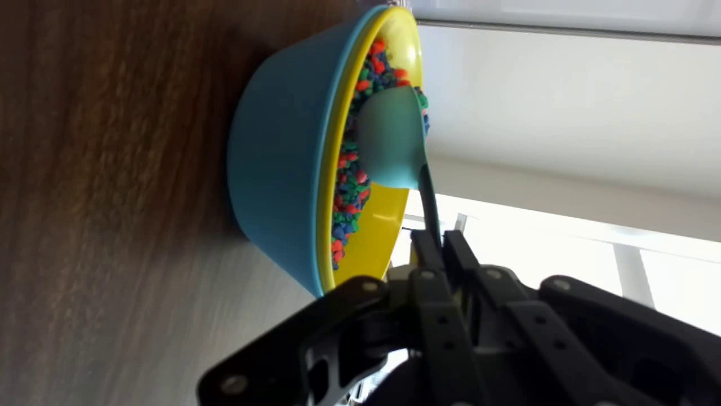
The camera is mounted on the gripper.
Input: how far the yellow bowl at pixel <377, 222> from the blue bowl at pixel <279, 147>
Answer in meters. Leave out the unit.
Output: 0.163
Input: The spot at <146, 23> from the spot at <553, 365>, distance? Answer in meters. Leave out the unit.
Output: 0.170
Input: Depth to the blue bowl at pixel <279, 147>, please. Answer in meters. Leave out the unit.
Output: 0.182
